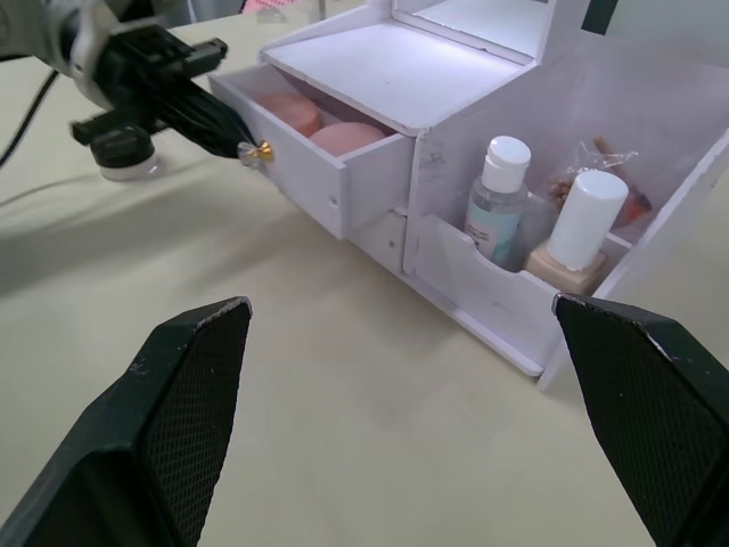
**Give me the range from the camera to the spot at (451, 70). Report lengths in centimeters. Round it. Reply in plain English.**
The spot at (451, 70) has a depth from the camera of 30 cm.

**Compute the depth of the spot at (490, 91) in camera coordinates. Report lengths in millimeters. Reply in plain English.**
In this image, the depth of the spot at (490, 91) is roughly 261 mm.

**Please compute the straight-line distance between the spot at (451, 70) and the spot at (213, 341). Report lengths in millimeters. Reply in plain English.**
In the real scene, the spot at (451, 70) and the spot at (213, 341) are separated by 278 mm, point to point.

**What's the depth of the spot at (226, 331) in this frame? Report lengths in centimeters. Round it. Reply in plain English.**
Seen from the camera, the spot at (226, 331) lies at a depth of 9 cm.

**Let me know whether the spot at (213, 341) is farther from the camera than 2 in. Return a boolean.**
true

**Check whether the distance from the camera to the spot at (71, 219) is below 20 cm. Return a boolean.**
false

